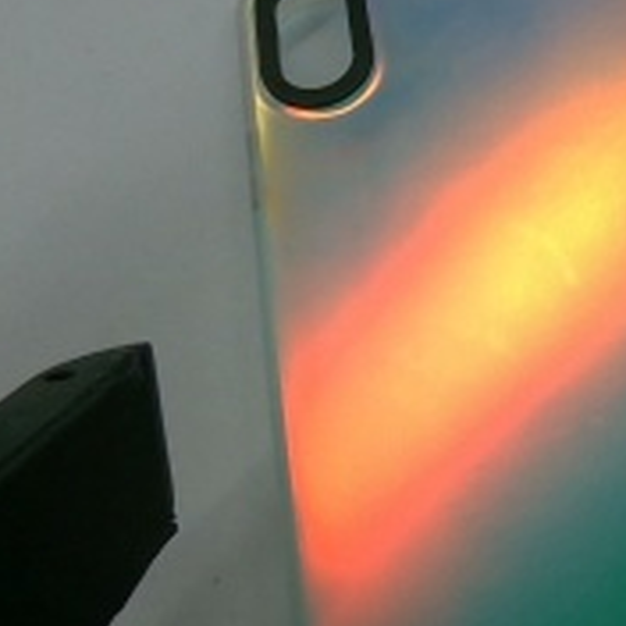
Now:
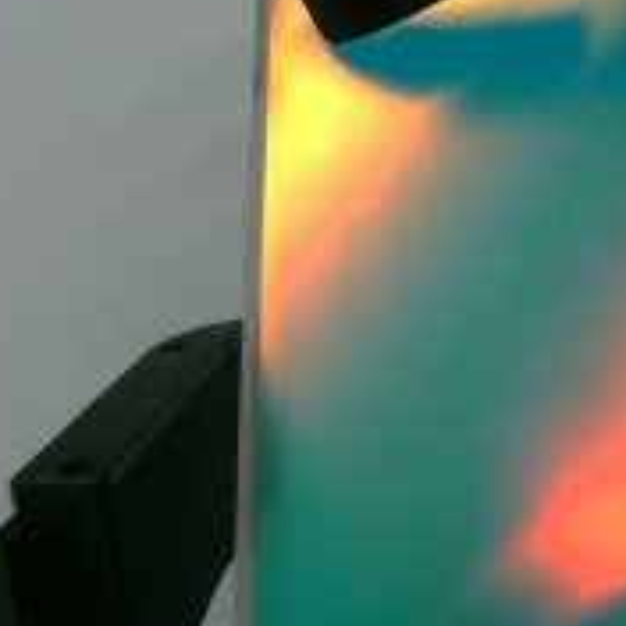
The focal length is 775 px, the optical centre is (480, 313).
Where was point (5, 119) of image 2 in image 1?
out of view
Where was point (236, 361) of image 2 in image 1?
on the gripper
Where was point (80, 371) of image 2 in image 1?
hidden
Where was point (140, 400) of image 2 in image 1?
on the gripper
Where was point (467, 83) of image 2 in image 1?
out of view
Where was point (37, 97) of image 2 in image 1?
out of view
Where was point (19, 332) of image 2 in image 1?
out of view
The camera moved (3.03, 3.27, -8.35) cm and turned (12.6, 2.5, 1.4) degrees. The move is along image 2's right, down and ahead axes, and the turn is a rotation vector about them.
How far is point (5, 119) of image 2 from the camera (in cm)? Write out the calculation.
In image 1: out of view, so can't triangulate
Estimated depth ~ 24.9 cm
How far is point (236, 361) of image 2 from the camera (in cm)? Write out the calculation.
In image 1: it moves with the camera, so can't triangulate
Estimated depth ~ 8.7 cm
